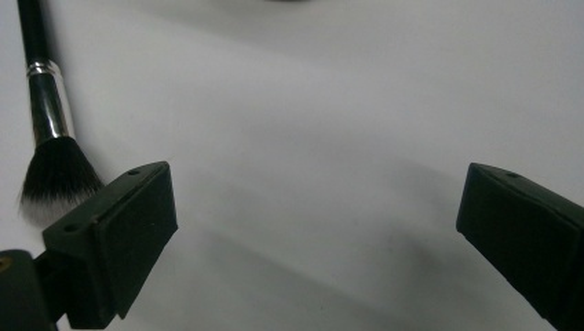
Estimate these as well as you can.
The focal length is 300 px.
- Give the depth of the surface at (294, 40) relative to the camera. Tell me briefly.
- Approximately 15.0 cm.
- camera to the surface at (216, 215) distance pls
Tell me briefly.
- Around 11.3 cm.
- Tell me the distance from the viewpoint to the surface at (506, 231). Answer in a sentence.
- Its depth is about 7.0 cm.
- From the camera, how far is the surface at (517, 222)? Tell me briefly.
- Somewhere near 6.8 cm.
